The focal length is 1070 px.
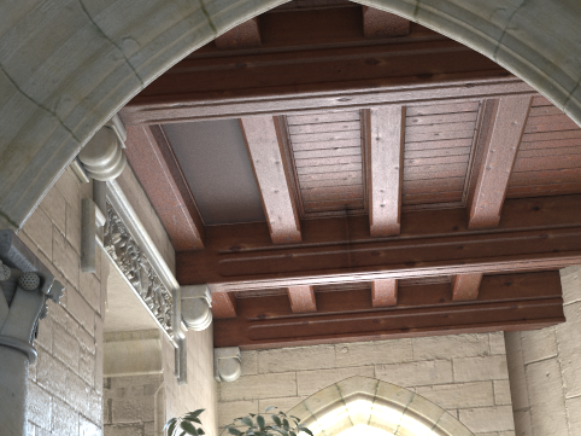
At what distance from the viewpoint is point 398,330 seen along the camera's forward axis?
25.2 ft

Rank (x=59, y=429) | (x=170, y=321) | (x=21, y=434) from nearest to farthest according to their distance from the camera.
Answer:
(x=21, y=434) < (x=59, y=429) < (x=170, y=321)

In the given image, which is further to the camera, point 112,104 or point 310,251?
point 310,251

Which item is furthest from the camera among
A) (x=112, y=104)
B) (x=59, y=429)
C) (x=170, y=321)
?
(x=170, y=321)

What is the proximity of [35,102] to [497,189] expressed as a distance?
3.88 metres

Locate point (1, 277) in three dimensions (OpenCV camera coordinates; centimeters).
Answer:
(-56, 12, 209)

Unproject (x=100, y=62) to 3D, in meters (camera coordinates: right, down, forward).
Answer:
(-0.40, -0.32, 2.29)

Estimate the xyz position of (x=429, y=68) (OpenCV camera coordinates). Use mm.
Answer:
(547, -584, 4210)

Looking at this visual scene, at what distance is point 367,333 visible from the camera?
769cm

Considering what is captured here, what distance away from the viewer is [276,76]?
4.25m

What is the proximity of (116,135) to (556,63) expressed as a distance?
2.40m

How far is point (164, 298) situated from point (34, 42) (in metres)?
3.65

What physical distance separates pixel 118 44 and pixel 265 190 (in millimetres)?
3356

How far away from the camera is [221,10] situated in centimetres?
237

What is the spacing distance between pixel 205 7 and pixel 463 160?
144 inches

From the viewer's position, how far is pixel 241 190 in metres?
6.03

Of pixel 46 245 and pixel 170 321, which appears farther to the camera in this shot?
pixel 170 321

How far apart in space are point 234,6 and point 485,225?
4.14 meters

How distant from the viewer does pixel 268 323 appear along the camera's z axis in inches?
306

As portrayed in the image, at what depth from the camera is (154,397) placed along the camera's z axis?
5706mm

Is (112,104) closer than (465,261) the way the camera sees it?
Yes

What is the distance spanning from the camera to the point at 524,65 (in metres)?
2.29

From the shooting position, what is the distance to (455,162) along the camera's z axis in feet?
19.3
